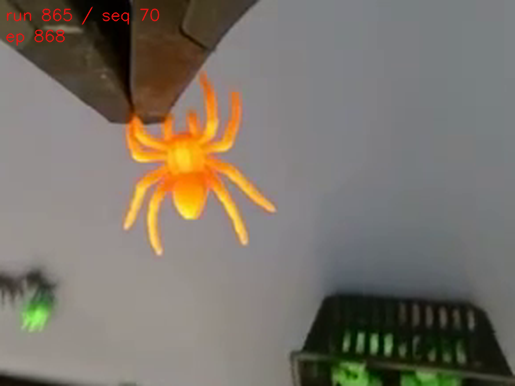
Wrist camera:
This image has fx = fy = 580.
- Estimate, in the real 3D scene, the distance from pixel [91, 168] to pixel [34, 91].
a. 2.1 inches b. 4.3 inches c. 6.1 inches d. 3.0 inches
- a. 2.1 inches
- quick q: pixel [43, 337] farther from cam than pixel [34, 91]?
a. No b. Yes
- b. Yes
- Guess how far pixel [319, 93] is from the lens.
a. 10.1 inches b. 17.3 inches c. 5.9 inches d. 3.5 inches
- a. 10.1 inches
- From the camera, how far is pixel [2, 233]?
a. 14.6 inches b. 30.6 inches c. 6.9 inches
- a. 14.6 inches
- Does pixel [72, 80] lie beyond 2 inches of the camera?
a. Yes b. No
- a. Yes
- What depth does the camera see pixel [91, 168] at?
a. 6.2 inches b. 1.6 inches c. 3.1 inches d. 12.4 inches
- d. 12.4 inches
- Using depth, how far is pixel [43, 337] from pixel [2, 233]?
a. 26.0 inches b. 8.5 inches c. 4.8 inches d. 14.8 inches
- c. 4.8 inches
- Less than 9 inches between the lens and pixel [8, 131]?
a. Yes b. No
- b. No
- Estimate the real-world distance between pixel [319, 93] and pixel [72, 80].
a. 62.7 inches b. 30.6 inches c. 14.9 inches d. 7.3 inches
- d. 7.3 inches
